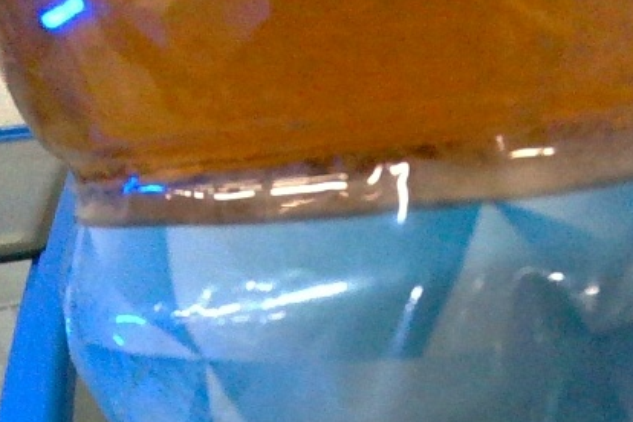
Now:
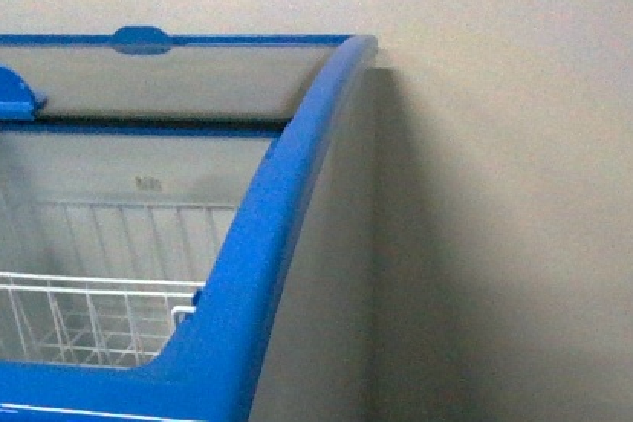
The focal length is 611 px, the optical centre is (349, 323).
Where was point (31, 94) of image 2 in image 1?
out of view
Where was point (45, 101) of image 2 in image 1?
out of view
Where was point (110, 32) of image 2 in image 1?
out of view
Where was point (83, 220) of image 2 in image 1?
out of view
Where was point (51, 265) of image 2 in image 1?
out of view
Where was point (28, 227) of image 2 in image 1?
out of view
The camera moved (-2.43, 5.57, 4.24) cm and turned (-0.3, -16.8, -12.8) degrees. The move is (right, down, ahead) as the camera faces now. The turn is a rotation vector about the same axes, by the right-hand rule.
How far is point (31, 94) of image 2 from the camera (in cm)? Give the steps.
Match in image 1: out of view, so can't triangulate
Depth by eye ≈ 47.1 cm
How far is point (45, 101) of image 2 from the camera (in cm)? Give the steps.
Match in image 1: out of view, so can't triangulate
Depth by eye ≈ 48.7 cm
